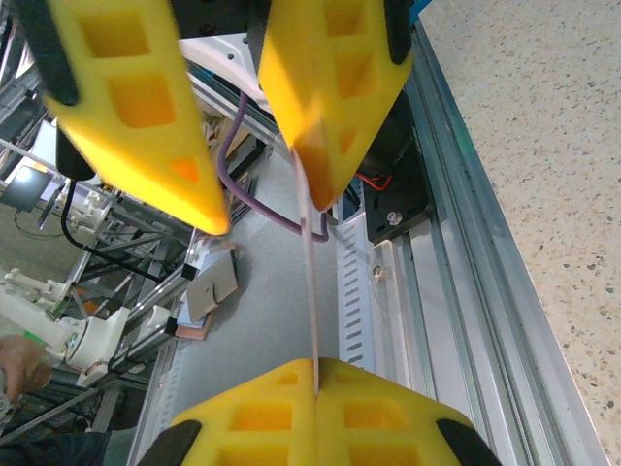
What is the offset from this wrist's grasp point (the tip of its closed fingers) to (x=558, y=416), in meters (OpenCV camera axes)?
(0.127, 0.058, 0.102)

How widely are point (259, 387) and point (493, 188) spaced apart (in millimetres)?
272

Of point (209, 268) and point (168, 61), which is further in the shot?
point (209, 268)

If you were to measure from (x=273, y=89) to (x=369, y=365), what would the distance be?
9.72 inches

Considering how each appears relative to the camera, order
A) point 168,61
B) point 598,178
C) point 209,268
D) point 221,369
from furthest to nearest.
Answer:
point 209,268, point 221,369, point 598,178, point 168,61

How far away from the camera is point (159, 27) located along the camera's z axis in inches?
2.75

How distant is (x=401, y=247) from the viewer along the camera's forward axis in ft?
1.112

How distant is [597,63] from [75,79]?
1.100 feet

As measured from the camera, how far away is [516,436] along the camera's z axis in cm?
20.4

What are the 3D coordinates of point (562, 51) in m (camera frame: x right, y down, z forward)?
(0.200, -0.148, 0.300)

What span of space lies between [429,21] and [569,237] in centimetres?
37.6

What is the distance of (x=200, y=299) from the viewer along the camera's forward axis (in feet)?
1.906

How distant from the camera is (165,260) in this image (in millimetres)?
3449

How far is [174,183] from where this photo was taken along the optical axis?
0.076 m

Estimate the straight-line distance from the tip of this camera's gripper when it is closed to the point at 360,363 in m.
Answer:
0.232

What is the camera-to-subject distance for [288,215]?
538mm

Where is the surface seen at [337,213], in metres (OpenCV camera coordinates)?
(0.029, -0.028, 0.444)

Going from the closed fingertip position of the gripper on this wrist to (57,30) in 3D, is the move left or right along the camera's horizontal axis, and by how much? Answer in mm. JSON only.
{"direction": "left", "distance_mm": 45}

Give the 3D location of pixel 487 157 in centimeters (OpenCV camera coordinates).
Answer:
(14.4, -6.5, 30.9)

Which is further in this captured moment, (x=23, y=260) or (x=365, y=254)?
(x=23, y=260)

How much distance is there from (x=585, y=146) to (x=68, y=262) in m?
3.809

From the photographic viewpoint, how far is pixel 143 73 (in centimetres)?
7.0

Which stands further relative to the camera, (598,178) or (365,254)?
(365,254)

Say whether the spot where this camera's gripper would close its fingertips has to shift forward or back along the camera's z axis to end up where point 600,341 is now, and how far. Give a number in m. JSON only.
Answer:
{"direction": "forward", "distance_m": 0.102}

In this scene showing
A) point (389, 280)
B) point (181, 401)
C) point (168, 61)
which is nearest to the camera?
point (168, 61)

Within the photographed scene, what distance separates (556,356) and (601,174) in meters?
0.117

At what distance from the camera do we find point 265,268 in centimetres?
51.9
